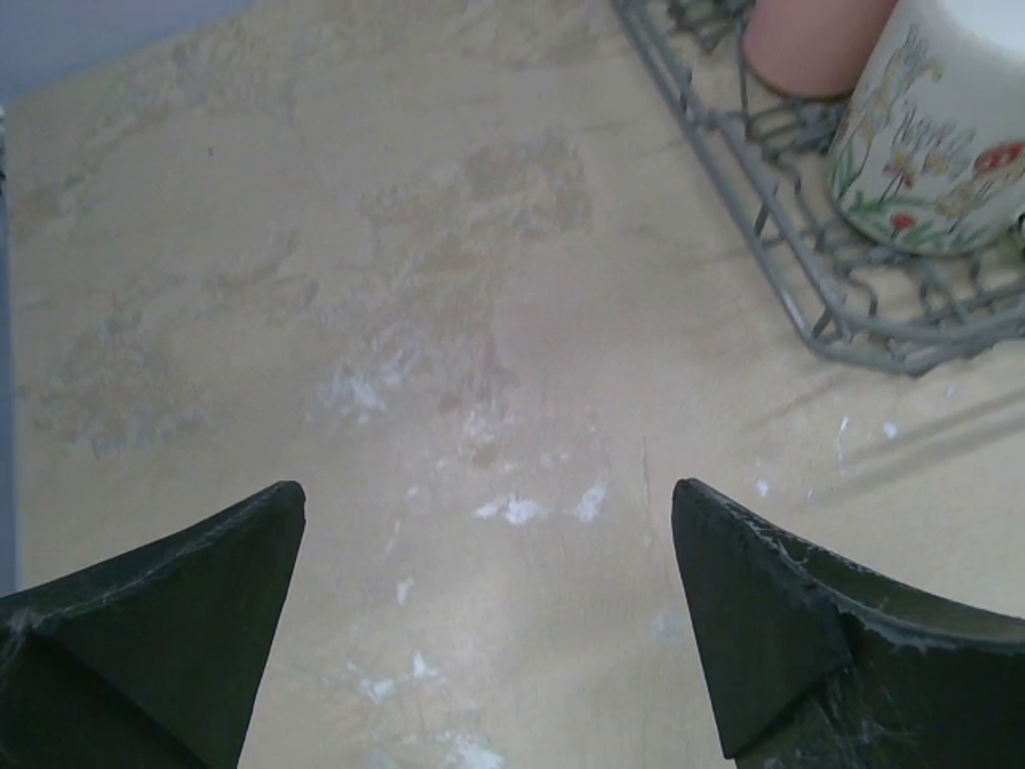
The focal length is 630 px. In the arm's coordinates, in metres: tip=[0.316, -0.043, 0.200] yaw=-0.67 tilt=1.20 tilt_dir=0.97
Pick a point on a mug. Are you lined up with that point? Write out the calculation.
Mug: at (926, 152)
Where the gripper would land if lowered vertically: (559, 563)
Offset right in the image ≈ 0.177 m
Offset up in the image ≈ 0.167 m
Image right, in the arm's axes = (cos(yaw), sin(yaw)) = (cos(-0.67), sin(-0.67)) = (0.784, -0.621)
Image up, in the arm's axes = (-sin(yaw), cos(yaw)) = (0.621, 0.784)
Move = offset right × image right + offset up × image up = 0.177 × (0.784, -0.621) + 0.167 × (0.621, 0.784) = (0.242, 0.021) m
Goal = tip + move = (0.316, -0.043) + (0.242, 0.021) = (0.558, -0.022) m
Distance to move = √(0.242² + 0.021²) = 0.243 m
Lined up (within 0.02 m)? 0.243 ≥ 0.02, so no
